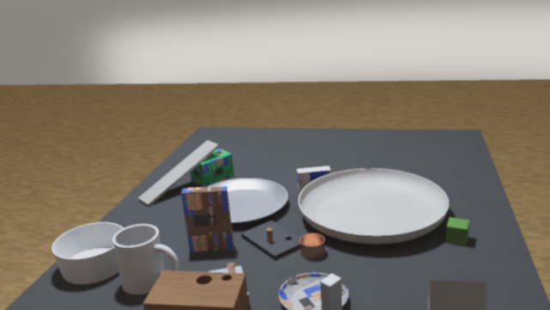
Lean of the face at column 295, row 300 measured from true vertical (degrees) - 89°
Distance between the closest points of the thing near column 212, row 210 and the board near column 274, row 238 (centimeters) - 2 centimetres
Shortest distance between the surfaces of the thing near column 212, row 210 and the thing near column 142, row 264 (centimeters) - 6 centimetres
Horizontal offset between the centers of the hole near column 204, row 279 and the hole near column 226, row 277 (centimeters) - 3 centimetres
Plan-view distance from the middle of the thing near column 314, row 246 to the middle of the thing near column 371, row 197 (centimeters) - 16 centimetres
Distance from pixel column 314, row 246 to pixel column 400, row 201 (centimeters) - 25 centimetres
